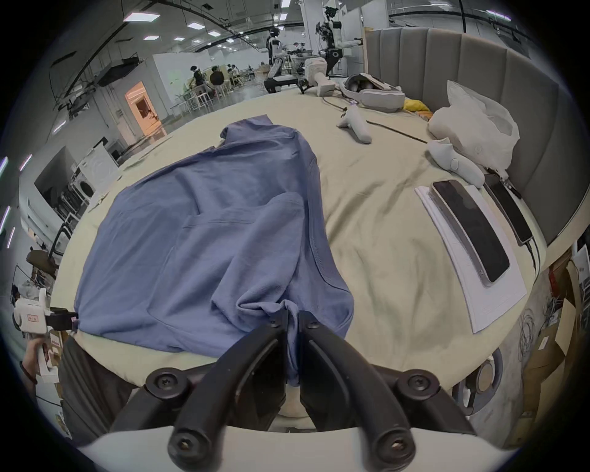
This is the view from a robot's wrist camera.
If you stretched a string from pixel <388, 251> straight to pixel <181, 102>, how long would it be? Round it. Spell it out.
Seven hundred twelve centimetres

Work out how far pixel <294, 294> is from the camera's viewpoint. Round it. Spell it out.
Fourteen centimetres

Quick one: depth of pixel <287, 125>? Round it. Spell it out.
Thirty-eight centimetres

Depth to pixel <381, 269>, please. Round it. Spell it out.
Sixteen centimetres

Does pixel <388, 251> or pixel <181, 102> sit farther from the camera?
Pixel <181, 102>

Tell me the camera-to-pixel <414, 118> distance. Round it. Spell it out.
Thirty-six centimetres

